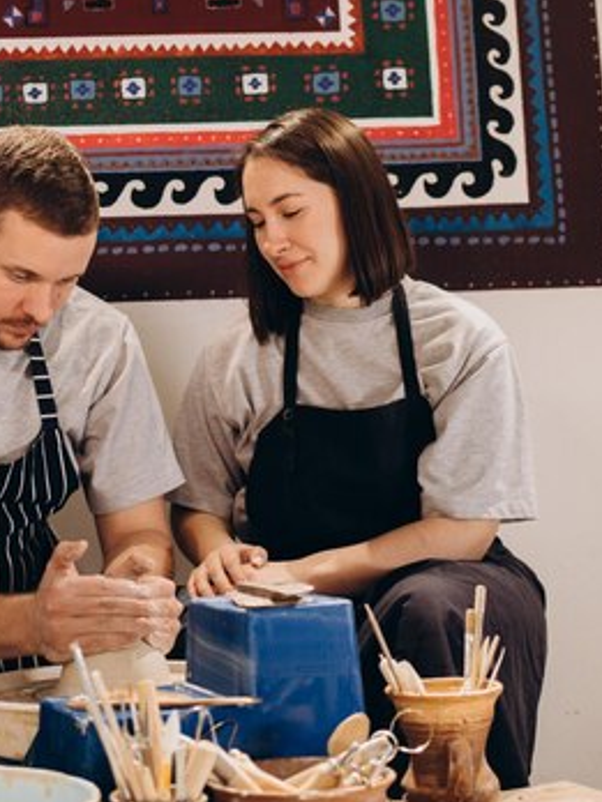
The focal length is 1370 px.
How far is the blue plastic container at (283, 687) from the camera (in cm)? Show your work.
Endpoints: (187, 678), (361, 678)
Physical size ≈ 19.3 cm
Size in the image = 361 − 187 = 174 px
Depth = focal length × physical size ÷ size in the image = 1370 × 19.3 ÷ 174 = 152.0 cm
